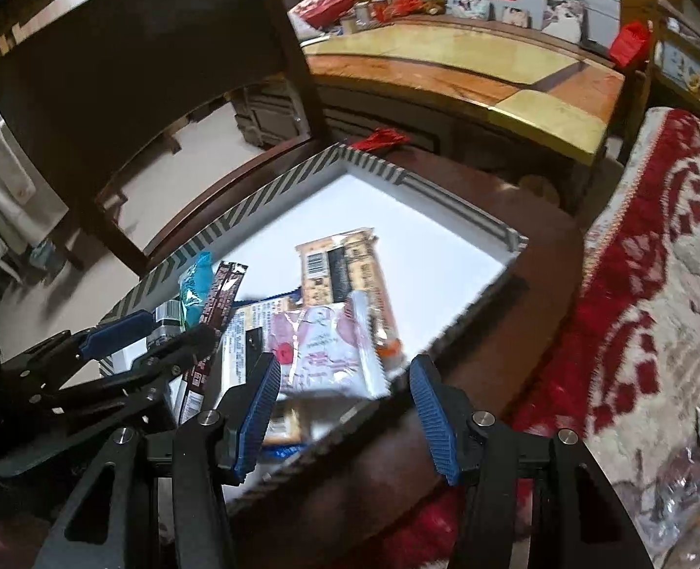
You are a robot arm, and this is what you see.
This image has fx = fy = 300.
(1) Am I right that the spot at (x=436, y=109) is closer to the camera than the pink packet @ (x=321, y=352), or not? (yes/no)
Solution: No.
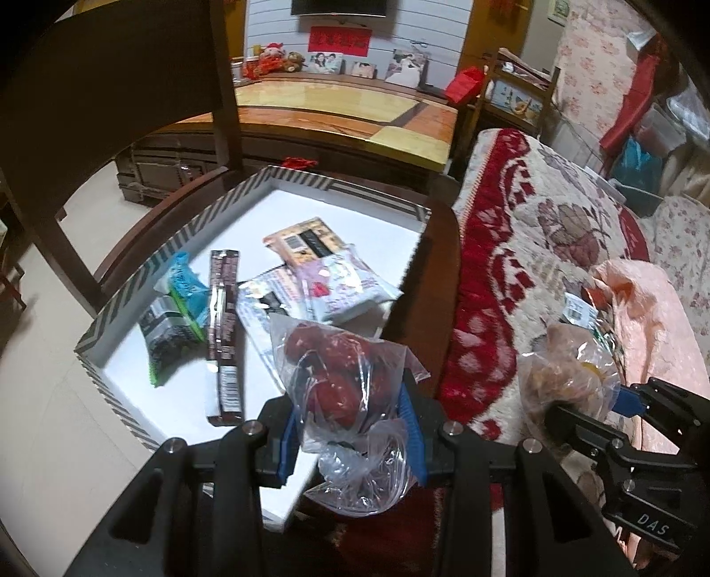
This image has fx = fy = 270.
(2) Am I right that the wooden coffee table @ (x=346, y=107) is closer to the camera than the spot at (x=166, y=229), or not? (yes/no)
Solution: No.
